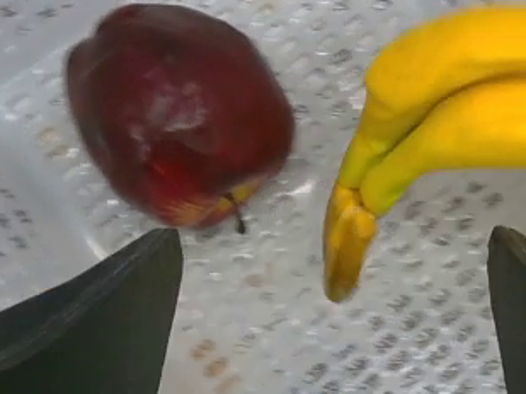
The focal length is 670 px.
[request] Pulling the red apple toward the side edge of the photo it's closest to: right or left?
[reply] Left
[request] Nudging the red apple so it sits nearer the image's vertical centre line means moving it which way, right or left?
[reply] Right
